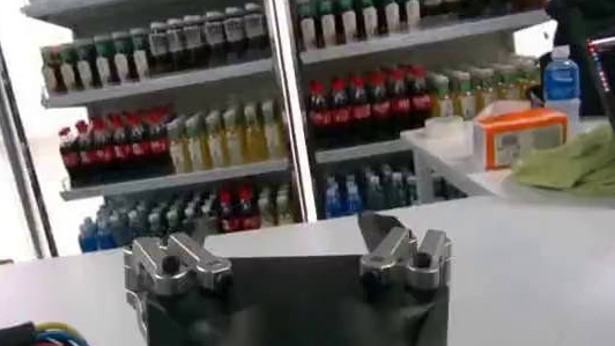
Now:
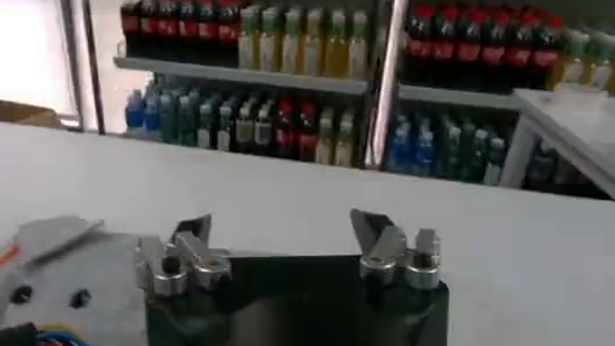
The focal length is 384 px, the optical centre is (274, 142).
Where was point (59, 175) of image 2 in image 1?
[0, 298]
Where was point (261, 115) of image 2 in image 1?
[205, 210]
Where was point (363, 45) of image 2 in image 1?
[276, 128]
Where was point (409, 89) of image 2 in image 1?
[324, 154]
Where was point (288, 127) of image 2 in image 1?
[231, 215]
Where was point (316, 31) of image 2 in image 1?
[233, 126]
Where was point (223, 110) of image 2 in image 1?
[170, 215]
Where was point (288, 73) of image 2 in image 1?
[219, 167]
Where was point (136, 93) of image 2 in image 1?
[88, 220]
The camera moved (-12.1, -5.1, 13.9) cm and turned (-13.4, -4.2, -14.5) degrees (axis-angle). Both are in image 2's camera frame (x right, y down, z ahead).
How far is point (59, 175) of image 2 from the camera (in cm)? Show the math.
Same point in image 1: (0, 298)
Lens distortion: small
Without the rotation = (0, 298) rotated by (13.4, 4.2, 14.5) degrees = (34, 135)
Parallax in y = 135 - 175 = -40 px
Pixels from centre = 135 - 142 = -7 px
Depth = (focal length * move down - pixels from centre * move ahead) / parallax = (384 * (-5.1) - (-7) * 13.9) / (-40) = (-1958.4 - (-97.3)) / (-40) = -1861.1 / (-40) = 46.5 cm
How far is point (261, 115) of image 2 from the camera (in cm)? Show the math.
Same point in image 1: (205, 210)
Lens distortion: small
Without the rotation = (205, 210) rotated by (13.4, 4.2, 14.5) degrees = (231, 105)
Parallax in x = 231 - 261 = -30 px
Pixels from centre = 231 - 274 = -43 px
Depth = (focal length * move right - pixels from centre * move ahead) / parallax = (384 * (-12.1) - (-43) * 13.9) / (-30) = (-4646.4 - (-597.7)) / (-30) = -4048.7 / (-30) = 135.0 cm
